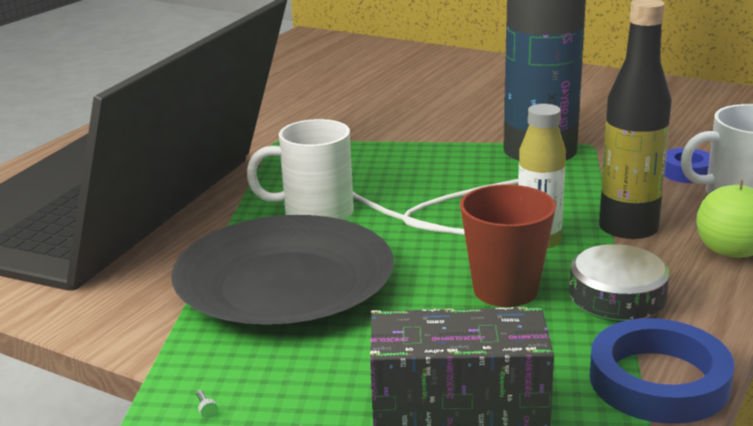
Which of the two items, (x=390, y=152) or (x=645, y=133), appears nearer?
(x=645, y=133)

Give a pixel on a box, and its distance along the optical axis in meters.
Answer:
[461,367], 0.718 meters

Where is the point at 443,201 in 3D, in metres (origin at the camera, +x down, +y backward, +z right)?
(-0.012, -1.105, 0.073)

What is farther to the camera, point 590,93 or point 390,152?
point 590,93

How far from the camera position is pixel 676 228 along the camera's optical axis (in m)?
1.032

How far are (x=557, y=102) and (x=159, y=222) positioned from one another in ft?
1.517

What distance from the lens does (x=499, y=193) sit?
93.2cm

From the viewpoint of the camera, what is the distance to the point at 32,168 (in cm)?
120.0

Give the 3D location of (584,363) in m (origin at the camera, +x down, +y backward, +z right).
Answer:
(0.123, -0.826, 0.170)

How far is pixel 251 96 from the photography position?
1.150m

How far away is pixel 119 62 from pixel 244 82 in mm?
3045

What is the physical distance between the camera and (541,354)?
713mm

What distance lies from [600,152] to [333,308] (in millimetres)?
470

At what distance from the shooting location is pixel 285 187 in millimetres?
1066

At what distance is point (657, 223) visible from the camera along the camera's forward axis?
101.9 cm

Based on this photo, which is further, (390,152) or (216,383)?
(390,152)

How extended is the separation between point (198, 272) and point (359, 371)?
212 mm

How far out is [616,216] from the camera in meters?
1.010
